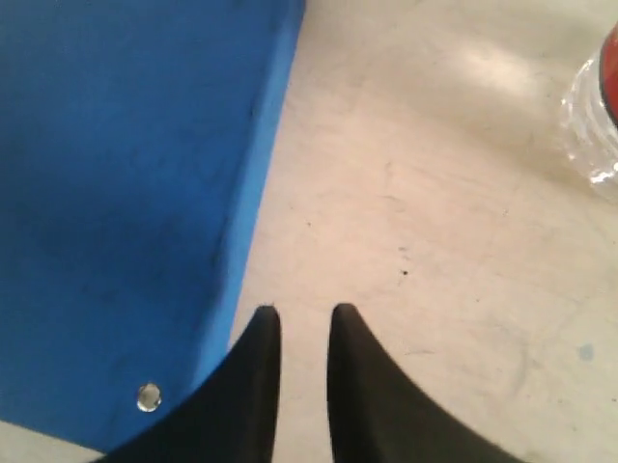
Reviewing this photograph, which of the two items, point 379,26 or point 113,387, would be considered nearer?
point 113,387

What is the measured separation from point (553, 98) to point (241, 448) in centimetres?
16.3

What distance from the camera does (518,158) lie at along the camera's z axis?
0.550 feet

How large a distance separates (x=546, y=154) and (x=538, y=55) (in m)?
0.040

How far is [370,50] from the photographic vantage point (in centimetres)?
18.8

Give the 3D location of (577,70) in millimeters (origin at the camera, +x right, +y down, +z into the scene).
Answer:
(98, -51, 173)

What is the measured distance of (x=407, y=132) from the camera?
0.176m

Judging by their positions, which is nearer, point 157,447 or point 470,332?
point 157,447

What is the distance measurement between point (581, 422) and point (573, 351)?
0.067 feet

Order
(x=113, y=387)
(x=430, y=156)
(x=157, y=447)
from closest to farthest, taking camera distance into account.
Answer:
(x=157, y=447) → (x=113, y=387) → (x=430, y=156)

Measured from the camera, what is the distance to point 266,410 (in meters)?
0.077

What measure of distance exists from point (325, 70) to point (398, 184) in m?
0.055

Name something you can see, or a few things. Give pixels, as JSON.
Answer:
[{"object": "blue binder", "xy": [116, 174]}]

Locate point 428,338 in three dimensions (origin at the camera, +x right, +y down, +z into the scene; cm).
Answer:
(3.9, 4.1, 15.6)

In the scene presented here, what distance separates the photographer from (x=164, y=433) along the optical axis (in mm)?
65

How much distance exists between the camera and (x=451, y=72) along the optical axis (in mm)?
180

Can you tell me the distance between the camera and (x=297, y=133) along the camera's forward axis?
183 mm

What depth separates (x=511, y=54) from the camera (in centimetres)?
17.9
